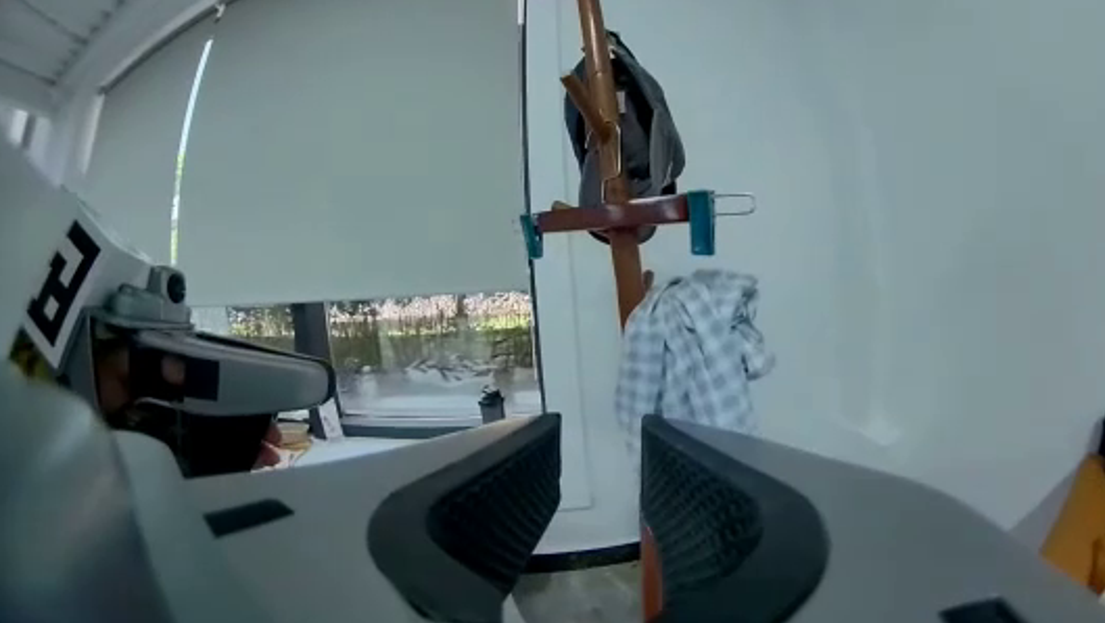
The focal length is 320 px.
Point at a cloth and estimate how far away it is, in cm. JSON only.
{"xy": [694, 352], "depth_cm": 28.6}
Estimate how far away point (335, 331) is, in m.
1.05
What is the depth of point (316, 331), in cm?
98.7
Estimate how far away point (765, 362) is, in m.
0.29
